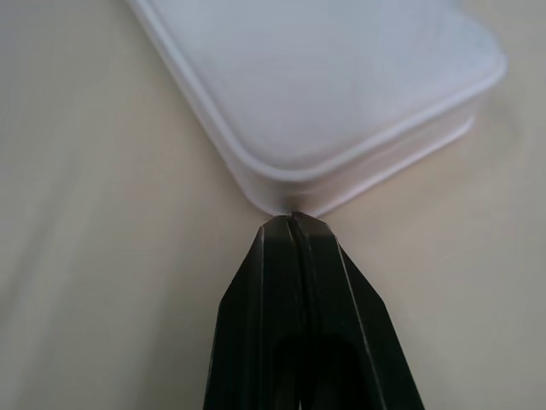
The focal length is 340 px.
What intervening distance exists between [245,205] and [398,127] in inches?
1.97

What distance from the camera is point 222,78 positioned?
0.334 feet

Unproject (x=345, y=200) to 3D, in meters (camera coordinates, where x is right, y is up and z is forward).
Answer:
(0.023, 0.001, 0.100)

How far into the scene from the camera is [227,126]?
0.094 metres

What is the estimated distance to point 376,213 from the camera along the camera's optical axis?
99 millimetres

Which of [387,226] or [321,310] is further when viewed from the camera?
[387,226]

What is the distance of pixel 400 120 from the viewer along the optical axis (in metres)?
0.096

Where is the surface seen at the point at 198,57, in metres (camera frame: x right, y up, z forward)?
(-0.022, 0.046, 0.106)

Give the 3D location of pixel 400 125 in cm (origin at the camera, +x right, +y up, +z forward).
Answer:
(3.8, 2.3, 9.6)

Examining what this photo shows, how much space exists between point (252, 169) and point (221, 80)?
3.2cm

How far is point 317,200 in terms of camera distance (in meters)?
0.094

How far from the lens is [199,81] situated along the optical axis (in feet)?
0.332

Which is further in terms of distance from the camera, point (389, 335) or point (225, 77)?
point (225, 77)

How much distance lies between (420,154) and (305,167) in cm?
4.1

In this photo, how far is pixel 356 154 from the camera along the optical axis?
92 millimetres

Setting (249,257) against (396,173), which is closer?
(249,257)

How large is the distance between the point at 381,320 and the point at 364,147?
0.049 m

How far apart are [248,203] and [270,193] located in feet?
0.047

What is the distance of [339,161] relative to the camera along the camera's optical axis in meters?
0.091

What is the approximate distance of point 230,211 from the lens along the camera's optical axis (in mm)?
104
